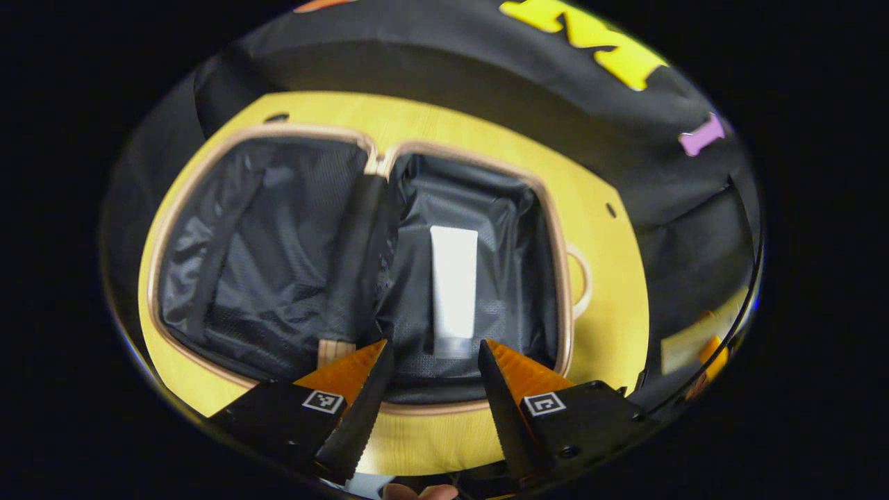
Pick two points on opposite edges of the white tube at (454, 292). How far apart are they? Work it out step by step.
Physical size ≈ 4.5 cm
Edge pixels: (433, 292), (475, 292)
Apparent size = 475 − 433 = 42 px
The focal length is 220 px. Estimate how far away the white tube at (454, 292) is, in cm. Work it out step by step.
Distance = focal length × physical size / apparent size = 220 × 4.5 / 42 = 23.6 cm
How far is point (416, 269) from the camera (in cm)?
22.7
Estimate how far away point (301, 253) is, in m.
0.149
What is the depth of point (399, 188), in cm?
23.7
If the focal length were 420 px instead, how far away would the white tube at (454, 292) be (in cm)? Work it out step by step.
Distance = focal length × physical size / apparent size = 420 × 4.5 / 42 = 45.0 cm
